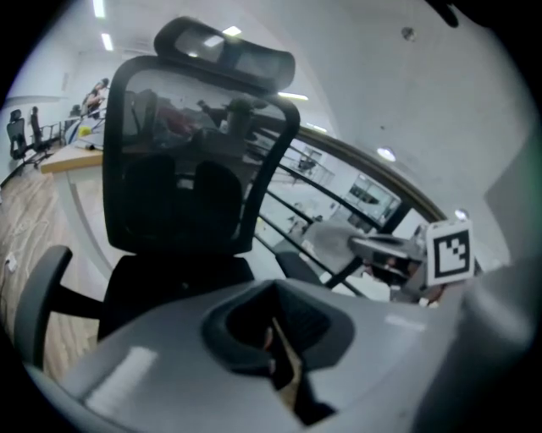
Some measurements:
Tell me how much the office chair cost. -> The photo can't show what the chair cost, so I can't tell.
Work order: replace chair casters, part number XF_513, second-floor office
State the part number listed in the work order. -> The part number listed is XF_513.
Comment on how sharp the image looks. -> The image is rather soft and slightly blurry overall.
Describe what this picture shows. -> A fisheye view of a bright office-like room shows a black mesh office chair with a headrest, a grey surface with a dark gripper in front, a railing behind, and a black-and-white square marker on the right.
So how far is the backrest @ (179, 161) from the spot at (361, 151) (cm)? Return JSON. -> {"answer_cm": 64.1}
